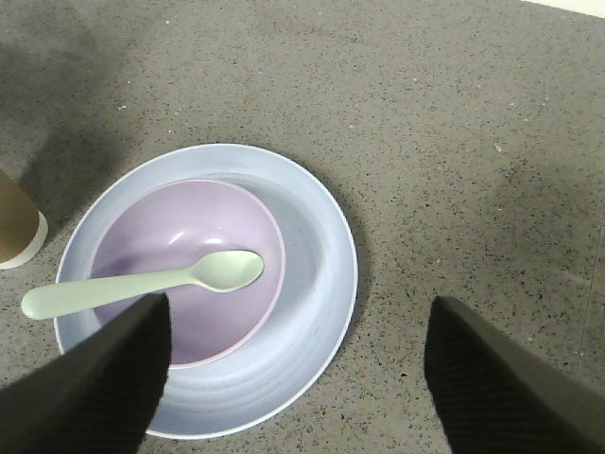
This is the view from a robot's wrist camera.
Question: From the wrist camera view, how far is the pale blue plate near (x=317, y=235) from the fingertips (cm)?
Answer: The pale blue plate near (x=317, y=235) is 25.2 cm away.

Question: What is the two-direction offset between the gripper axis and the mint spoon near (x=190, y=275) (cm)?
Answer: To line the gripper up with the mint spoon near (x=190, y=275) in its own frame, it should move 7.7 cm left and 9.1 cm down.

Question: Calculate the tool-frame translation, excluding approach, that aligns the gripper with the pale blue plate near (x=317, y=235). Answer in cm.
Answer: The sideways and vertical offset from the gripper's axis to the pale blue plate near (x=317, y=235) is 1.4 cm right and 8.2 cm down.

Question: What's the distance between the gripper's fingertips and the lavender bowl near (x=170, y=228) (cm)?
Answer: The fingertips are 27.0 cm from the lavender bowl near (x=170, y=228).

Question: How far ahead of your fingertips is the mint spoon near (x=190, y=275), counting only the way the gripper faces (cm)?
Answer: It's 19.2 cm.

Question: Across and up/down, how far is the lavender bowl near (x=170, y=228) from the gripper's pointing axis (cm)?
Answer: Aligning the claw with the lavender bowl near (x=170, y=228) in the gripper's own frame takes 10.2 cm left and 7.5 cm down.

